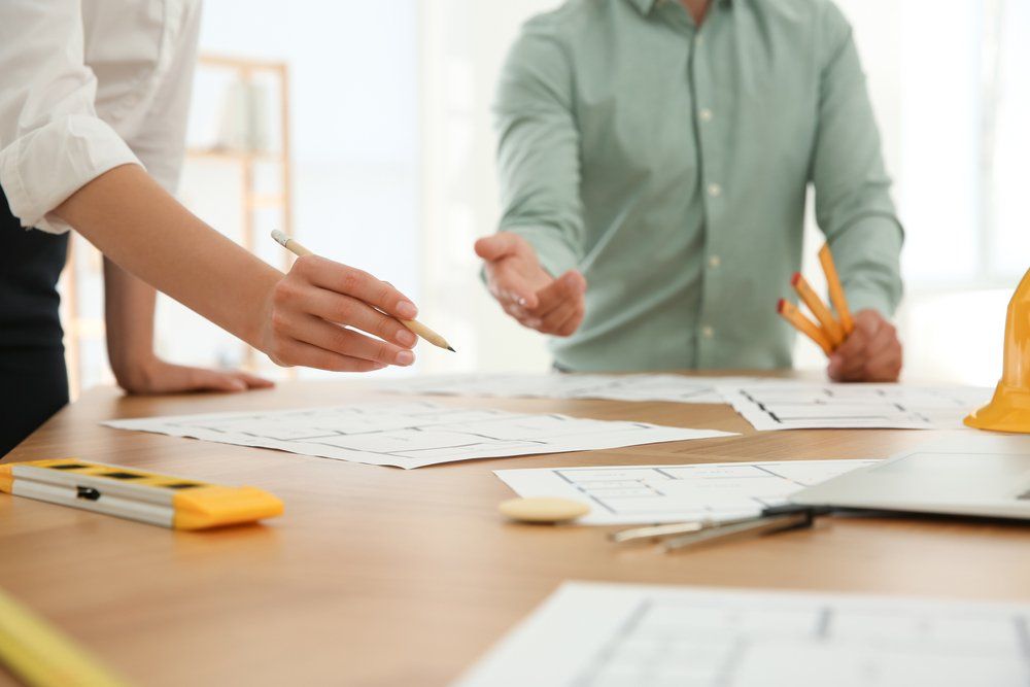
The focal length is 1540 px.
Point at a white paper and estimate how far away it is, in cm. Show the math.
Position in the image: (413, 433)
Edge pixels: (104, 422), (727, 433)
Span in pixels = √((727 − 104)² + (433 − 422)²) = 623 px
True span ≈ 47.7 cm
Distance = focal length × true span ÷ span in pixels = 1540 × 47.7 ÷ 623 = 117.9 cm
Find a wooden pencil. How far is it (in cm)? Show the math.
Position in the image: (406, 322)
Edge pixels: (272, 232), (453, 351)
Span in pixels = √((453 − 272)² + (351 − 232)²) = 217 px
True span ≈ 15.4 cm
Distance = focal length × true span ÷ span in pixels = 1540 × 15.4 ÷ 217 = 109.3 cm
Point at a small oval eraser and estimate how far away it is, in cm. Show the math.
Position in the image: (543, 509)
Edge pixels: (498, 509), (589, 509)
Span in pixels = 589 − 498 = 91 px
True span ≈ 5.3 cm
Distance = focal length × true span ÷ span in pixels = 1540 × 5.3 ÷ 91 = 89.7 cm
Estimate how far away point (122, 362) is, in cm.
157.7
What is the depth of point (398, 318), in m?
1.089
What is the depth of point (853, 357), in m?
1.564
